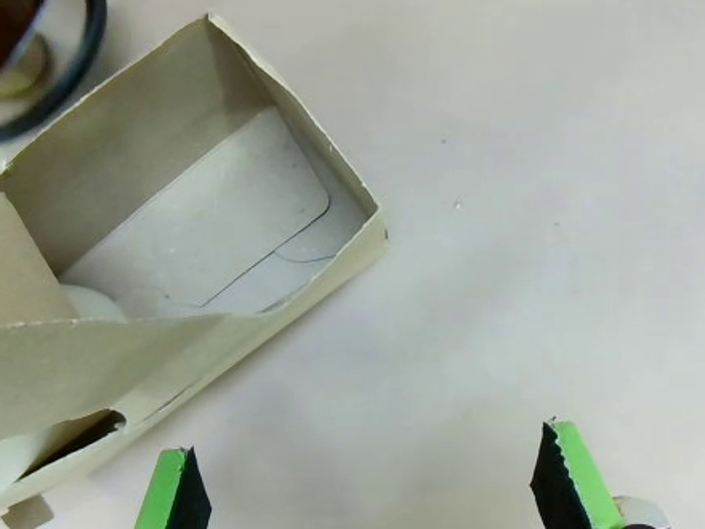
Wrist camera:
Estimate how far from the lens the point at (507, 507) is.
Estimated at 23 centimeters.

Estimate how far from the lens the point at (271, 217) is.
Estimated at 25 centimeters.

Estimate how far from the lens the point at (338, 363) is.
Estimated at 24 centimeters.

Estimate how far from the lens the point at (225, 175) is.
Estimated at 26 centimeters.

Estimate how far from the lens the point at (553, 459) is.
Estimated at 12 centimeters.

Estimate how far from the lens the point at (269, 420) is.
Estimated at 24 centimeters.

